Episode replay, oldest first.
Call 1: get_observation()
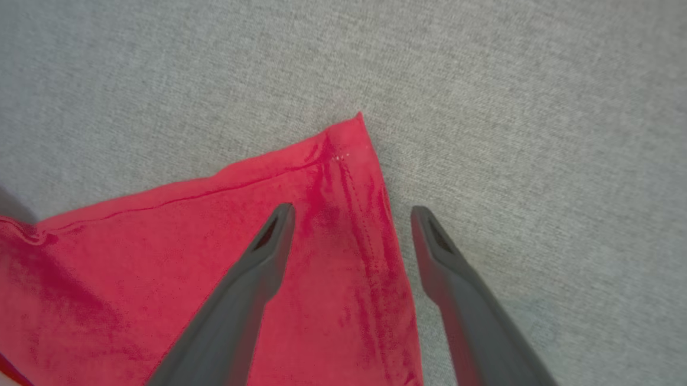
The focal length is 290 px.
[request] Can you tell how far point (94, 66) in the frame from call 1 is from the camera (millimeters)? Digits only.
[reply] 145
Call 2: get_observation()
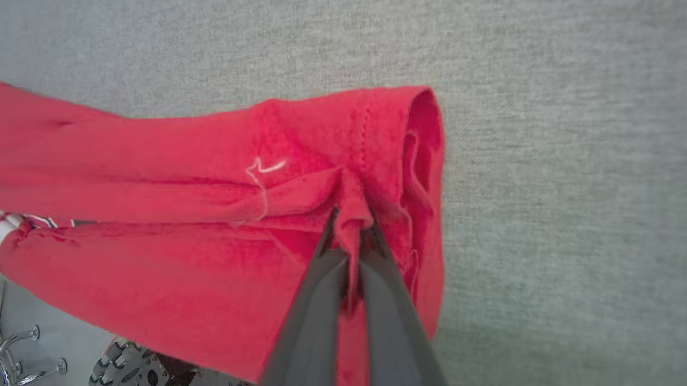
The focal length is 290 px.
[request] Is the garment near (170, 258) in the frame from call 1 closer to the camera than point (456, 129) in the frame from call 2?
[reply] No.
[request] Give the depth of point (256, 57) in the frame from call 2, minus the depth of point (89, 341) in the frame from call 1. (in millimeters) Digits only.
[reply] -35
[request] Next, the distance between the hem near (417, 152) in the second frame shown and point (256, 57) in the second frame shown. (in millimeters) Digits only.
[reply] 80
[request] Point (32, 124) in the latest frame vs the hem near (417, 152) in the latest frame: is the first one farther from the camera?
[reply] Yes.
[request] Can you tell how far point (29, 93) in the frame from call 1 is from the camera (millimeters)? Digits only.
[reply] 153
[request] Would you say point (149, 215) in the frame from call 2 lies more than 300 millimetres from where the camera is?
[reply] No.
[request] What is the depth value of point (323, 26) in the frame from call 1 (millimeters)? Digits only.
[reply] 129
